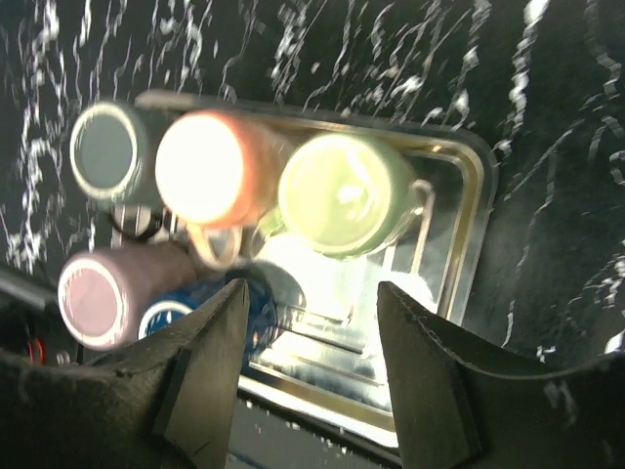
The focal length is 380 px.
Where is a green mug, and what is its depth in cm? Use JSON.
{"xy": [348, 194], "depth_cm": 22.9}
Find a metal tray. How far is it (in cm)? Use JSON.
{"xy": [322, 370], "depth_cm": 34.2}
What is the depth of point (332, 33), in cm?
31.5
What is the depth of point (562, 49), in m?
0.262
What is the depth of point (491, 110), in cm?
28.1
